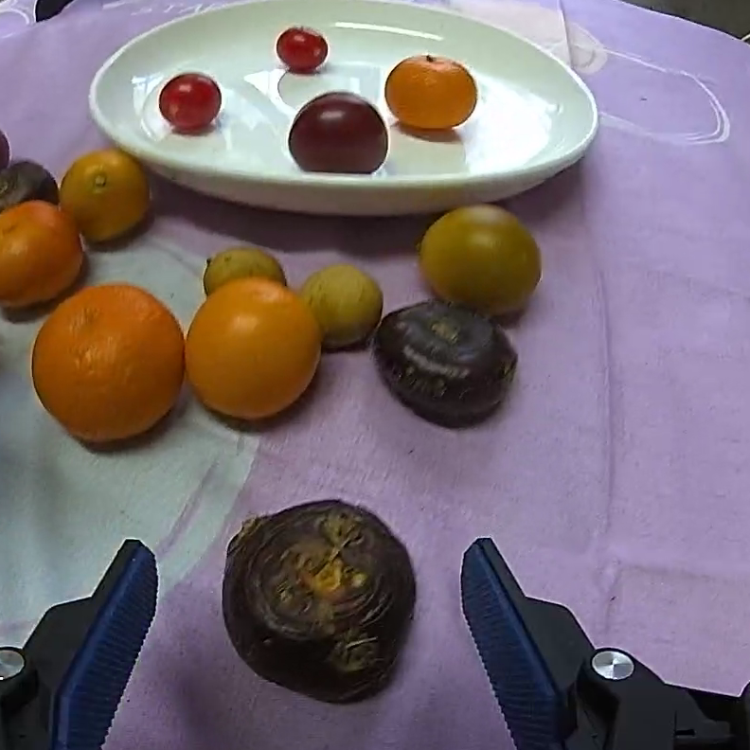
Which side of the dark fruit at pixel (320, 591) needs a block so the orange fruit at pixel (110, 351) can't slide sideways into it, right or left, from the camera's view?
Left.
A person facing toward the camera: which side of the dark fruit at pixel (320, 591) is the orange fruit at pixel (110, 351) on for them, right or left?
Right.
To centre the white oval plate at pixel (531, 125) in the next shot, should the wrist yaw left or right?
Right.
